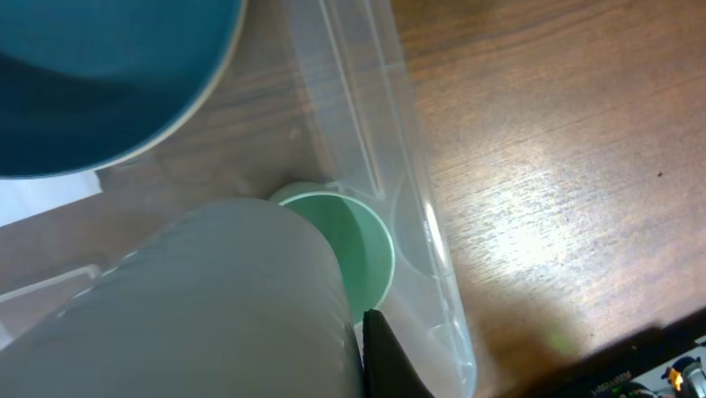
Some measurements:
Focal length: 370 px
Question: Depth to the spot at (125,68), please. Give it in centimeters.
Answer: I'd estimate 20.6 centimeters.

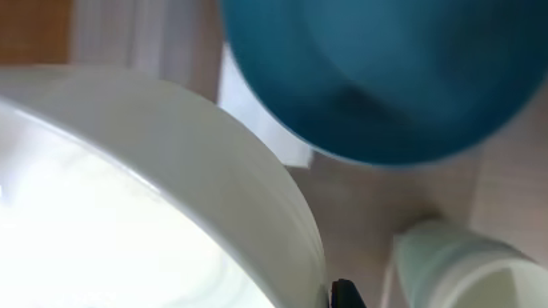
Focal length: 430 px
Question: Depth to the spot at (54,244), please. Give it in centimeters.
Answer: I'd estimate 12.2 centimeters.

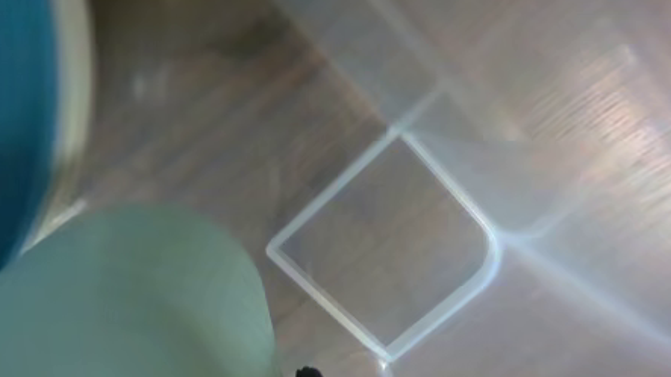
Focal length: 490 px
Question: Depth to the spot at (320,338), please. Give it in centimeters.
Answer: I'd estimate 21.6 centimeters.

